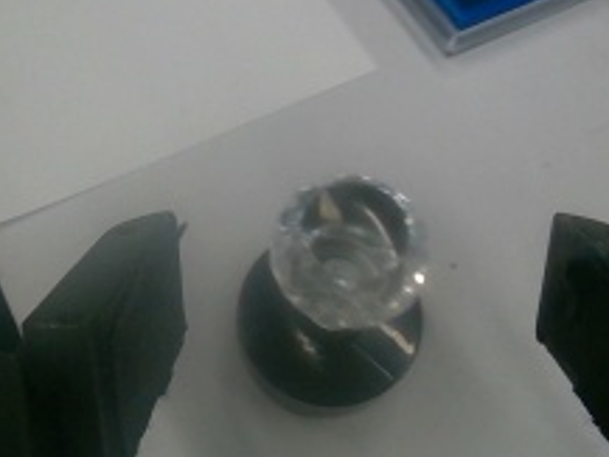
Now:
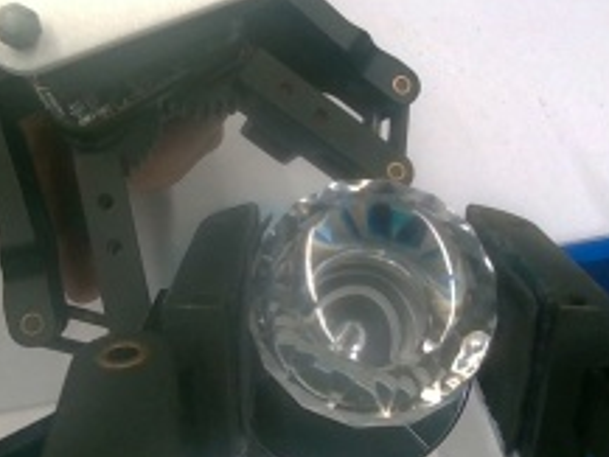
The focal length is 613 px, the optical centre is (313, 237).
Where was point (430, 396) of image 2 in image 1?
moved
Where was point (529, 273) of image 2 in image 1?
on the gripper
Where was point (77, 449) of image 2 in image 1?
on the gripper
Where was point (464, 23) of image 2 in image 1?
out of view
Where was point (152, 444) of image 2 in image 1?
on the gripper
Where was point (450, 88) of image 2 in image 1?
out of view
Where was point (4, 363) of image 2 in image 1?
out of view
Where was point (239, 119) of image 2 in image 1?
out of view
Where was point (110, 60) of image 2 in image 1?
out of view
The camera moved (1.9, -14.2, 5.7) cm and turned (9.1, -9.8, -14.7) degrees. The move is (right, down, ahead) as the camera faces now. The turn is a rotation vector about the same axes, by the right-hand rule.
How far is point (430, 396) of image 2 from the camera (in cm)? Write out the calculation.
Same point in image 1: it moved, so can't triangulate
Depth by eye: about 8.1 cm
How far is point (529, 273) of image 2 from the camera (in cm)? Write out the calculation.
Same point in image 1: it moves with the camera, so can't triangulate
Depth by eye: about 8.3 cm
